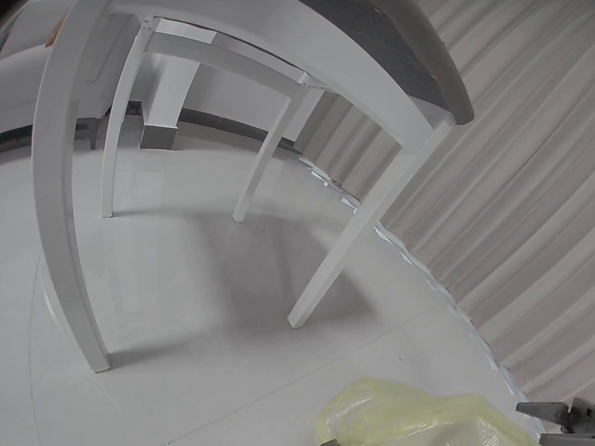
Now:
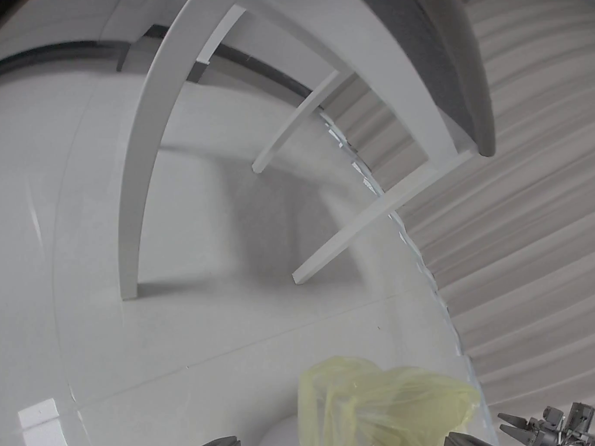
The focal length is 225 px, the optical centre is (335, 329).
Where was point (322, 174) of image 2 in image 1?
[310, 213]
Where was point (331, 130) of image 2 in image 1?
[313, 171]
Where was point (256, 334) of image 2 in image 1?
[251, 394]
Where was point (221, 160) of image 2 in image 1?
[200, 216]
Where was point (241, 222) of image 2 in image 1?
[225, 273]
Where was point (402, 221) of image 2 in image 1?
[401, 241]
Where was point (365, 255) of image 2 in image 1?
[370, 284]
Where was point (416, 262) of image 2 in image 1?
[427, 281]
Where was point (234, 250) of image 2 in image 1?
[218, 303]
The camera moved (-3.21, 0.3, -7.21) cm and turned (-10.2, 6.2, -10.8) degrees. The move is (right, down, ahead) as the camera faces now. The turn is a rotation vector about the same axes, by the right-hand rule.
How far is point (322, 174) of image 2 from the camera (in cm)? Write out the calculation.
In image 1: (310, 213)
Lens distortion: too large to triangulate
Depth ≈ 85.3 cm
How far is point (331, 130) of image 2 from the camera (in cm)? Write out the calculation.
In image 1: (313, 171)
Lens distortion: too large to triangulate
Depth ≈ 136.8 cm
